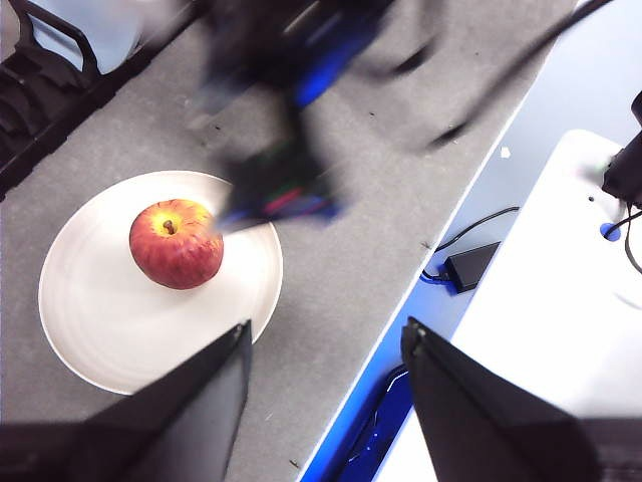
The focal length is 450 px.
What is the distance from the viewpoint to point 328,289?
41.3cm

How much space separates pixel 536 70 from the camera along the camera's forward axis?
1.743 feet

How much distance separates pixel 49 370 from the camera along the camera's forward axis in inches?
14.97

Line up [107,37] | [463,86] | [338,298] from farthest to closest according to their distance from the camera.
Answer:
[463,86] > [107,37] > [338,298]

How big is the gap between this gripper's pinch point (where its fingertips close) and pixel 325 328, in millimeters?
270

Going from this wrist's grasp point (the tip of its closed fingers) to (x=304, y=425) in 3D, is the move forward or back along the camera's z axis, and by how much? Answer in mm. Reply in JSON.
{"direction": "forward", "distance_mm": 234}

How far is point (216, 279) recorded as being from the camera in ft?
1.330

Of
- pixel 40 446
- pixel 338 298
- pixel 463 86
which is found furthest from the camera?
pixel 463 86

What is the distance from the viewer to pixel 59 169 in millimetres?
462

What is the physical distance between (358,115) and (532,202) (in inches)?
7.86

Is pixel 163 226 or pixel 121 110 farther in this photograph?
pixel 121 110

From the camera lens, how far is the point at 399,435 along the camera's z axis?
360 millimetres

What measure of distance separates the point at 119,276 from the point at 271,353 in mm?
152

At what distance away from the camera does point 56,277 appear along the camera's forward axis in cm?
39.3

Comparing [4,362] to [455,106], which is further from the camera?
[455,106]

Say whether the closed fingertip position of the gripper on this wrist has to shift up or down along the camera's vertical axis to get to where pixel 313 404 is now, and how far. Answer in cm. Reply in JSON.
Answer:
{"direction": "down", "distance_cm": 10.6}

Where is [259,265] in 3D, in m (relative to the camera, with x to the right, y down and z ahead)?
(-0.062, 0.021, 0.410)

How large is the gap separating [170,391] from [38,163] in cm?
47.2

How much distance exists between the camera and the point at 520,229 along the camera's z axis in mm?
439

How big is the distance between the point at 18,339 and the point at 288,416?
0.240 metres

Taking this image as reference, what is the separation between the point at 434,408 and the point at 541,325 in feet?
1.112

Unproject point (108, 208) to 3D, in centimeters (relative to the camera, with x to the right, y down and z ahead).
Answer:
(-20.2, -3.1, 42.1)

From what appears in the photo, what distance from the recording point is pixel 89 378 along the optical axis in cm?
35.7

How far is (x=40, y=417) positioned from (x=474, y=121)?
49.3 centimetres

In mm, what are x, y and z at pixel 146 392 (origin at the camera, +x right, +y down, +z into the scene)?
(-35, 29, 89)

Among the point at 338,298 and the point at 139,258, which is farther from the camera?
the point at 338,298

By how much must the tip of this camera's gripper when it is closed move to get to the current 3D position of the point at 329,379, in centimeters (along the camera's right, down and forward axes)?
(0.1, 8.8, 24.9)
